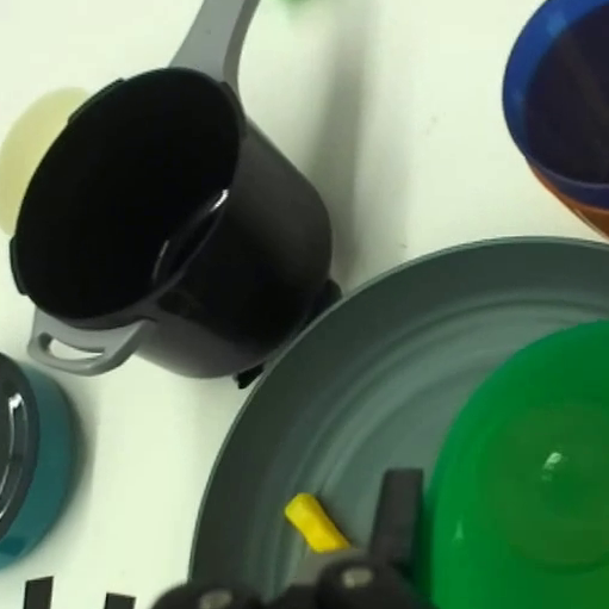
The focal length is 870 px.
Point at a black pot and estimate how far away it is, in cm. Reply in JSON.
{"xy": [173, 219], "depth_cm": 42.3}
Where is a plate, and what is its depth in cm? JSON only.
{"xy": [359, 398], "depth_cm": 36.2}
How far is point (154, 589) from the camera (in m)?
0.390
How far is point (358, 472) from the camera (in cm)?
35.6
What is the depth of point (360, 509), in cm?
35.2
